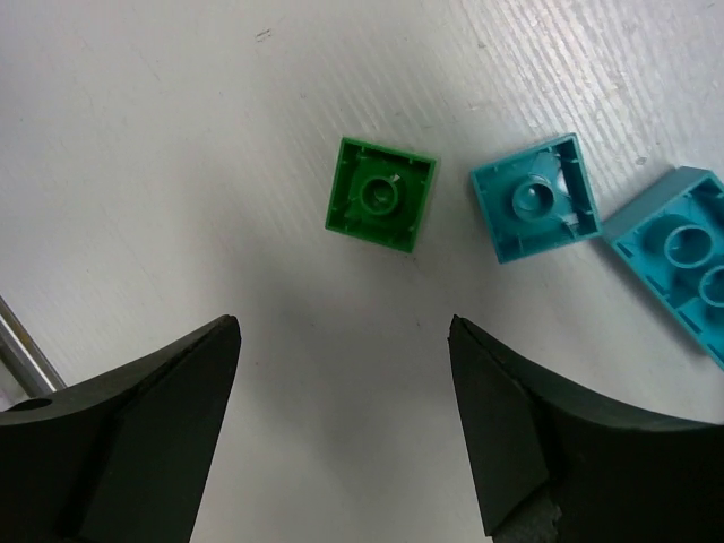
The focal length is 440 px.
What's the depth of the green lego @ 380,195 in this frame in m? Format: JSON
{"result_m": 0.151}
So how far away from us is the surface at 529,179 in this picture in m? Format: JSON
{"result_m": 0.134}
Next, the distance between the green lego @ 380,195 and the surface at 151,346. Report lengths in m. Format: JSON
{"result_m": 0.147}
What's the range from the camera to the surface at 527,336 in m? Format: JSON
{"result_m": 0.171}
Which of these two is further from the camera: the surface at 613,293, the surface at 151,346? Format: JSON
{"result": "surface at 151,346"}
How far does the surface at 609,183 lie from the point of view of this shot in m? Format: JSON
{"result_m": 0.148}
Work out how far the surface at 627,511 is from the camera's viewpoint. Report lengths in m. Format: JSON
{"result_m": 0.057}
